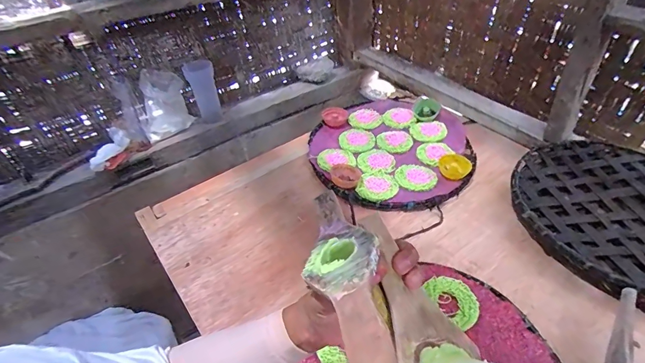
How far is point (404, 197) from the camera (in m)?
0.786
